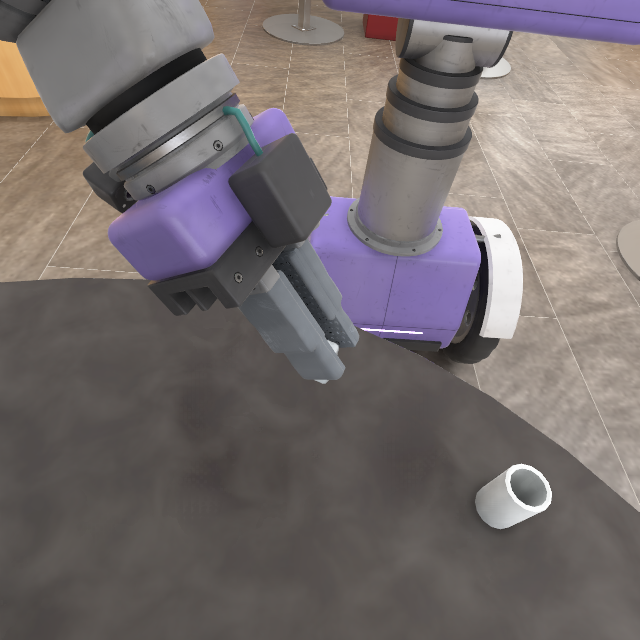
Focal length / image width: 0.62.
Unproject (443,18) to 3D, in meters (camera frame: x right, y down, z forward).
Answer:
(0.134, -0.327, 0.441)

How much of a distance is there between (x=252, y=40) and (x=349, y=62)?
23.09 inches

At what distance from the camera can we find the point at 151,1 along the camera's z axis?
135 mm

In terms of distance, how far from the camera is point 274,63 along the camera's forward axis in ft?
7.177

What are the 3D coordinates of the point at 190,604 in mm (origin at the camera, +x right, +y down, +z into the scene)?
(-79, 174, 249)

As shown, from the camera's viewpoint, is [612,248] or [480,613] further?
[612,248]

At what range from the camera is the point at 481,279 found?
34.39 inches

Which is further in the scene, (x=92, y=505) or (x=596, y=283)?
(x=596, y=283)

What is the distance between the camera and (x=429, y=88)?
583 millimetres

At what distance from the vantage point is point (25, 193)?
4.424ft

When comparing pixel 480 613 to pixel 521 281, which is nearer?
pixel 480 613

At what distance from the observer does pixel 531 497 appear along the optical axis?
278 millimetres

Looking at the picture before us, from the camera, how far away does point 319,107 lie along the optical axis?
1.922 metres

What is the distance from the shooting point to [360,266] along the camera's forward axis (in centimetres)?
80.3

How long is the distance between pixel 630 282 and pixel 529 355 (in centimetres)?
55.5

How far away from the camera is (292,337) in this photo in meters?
0.215

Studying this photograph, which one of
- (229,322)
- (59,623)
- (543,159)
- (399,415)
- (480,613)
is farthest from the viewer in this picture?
(543,159)

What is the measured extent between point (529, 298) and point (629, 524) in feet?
3.519

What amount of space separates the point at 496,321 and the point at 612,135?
73.50 inches

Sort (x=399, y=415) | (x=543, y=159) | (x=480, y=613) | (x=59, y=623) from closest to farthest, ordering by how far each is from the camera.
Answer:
1. (x=59, y=623)
2. (x=480, y=613)
3. (x=399, y=415)
4. (x=543, y=159)

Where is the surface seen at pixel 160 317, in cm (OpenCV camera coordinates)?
(-14.9, -0.2, 37.9)

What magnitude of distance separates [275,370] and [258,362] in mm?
17

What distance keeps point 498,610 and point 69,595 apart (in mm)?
268
